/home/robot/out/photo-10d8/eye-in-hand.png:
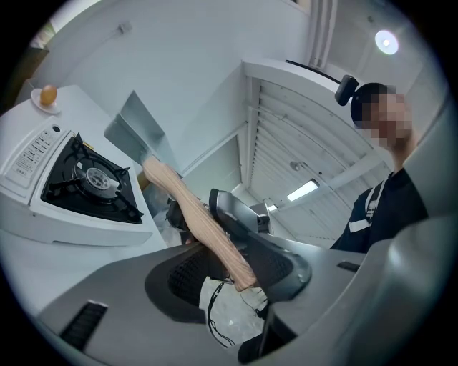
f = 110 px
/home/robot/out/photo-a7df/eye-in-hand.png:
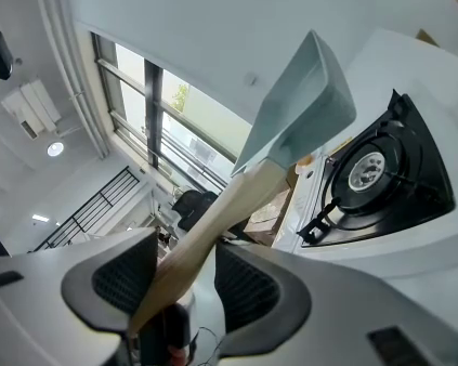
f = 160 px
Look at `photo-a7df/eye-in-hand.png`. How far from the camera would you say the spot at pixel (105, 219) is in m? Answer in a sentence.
In camera coordinates, the spot at pixel (105, 219) has a depth of 4.55 meters.
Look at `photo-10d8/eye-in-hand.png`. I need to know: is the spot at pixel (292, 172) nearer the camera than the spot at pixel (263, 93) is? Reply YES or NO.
NO
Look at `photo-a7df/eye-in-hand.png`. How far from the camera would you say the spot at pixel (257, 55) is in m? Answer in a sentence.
The distance from the camera to the spot at pixel (257, 55) is 1.01 meters.
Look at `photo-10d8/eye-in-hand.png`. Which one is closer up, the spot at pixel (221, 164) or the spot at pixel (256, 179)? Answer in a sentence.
In the depth comparison of the spot at pixel (221, 164) and the spot at pixel (256, 179), the closer one is the spot at pixel (221, 164).
